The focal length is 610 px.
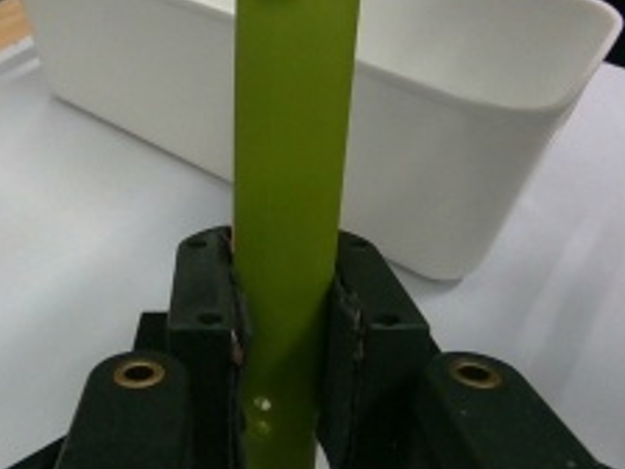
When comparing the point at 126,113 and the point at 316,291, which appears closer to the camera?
the point at 316,291

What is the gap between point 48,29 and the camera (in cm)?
30.5

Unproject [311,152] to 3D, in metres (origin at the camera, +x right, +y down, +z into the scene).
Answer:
(-0.001, -0.011, 0.082)

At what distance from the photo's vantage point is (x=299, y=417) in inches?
3.80

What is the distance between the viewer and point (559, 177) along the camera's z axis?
13.25 inches

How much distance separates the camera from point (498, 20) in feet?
0.921

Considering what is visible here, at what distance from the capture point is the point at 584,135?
1.196ft

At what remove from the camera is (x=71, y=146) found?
0.319 m

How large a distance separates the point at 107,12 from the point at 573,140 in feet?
0.839

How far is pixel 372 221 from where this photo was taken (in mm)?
265

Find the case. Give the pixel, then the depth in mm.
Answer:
(294, 188), 84 mm

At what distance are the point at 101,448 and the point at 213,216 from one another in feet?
0.784

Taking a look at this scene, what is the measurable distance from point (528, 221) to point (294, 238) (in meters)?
0.248

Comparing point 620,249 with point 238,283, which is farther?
point 620,249

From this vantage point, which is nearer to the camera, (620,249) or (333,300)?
(333,300)

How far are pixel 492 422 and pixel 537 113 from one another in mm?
157

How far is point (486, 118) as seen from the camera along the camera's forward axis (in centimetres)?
20.8

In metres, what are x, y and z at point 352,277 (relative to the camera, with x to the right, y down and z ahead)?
(0.006, 0.006, 0.091)
